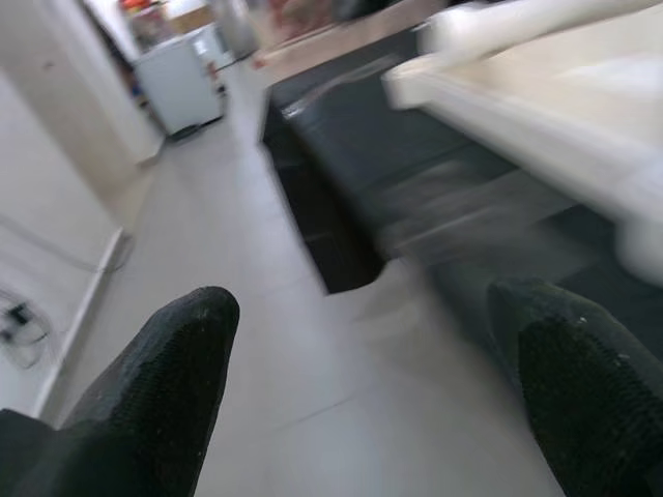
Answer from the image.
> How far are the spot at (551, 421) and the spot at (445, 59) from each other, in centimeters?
Somewhere around 36 centimeters.
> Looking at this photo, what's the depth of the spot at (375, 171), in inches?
It's roughly 15 inches from the lens.
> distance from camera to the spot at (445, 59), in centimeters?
That's 37 centimeters.
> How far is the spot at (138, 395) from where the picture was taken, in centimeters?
Depth: 6 centimeters.
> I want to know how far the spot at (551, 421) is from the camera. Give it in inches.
Roughly 3 inches from the viewpoint.
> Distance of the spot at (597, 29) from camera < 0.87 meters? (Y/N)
Y
